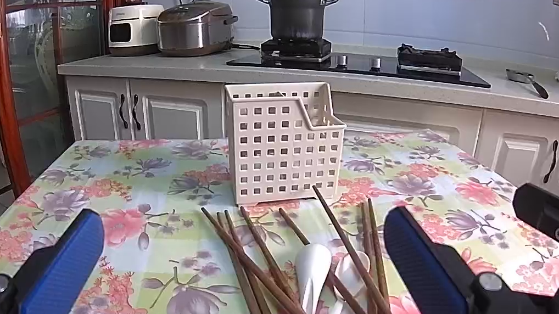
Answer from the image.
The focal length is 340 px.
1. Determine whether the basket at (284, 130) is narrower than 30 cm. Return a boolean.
True
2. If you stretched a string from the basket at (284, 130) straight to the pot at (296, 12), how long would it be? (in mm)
The Euclidean distance from the basket at (284, 130) to the pot at (296, 12) measures 766 mm.
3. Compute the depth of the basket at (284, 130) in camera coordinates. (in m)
From where the picture was taken, the basket at (284, 130) is about 0.413 m away.
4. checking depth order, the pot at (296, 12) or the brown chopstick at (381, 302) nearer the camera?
Between the pot at (296, 12) and the brown chopstick at (381, 302), the lens is nearest to the brown chopstick.
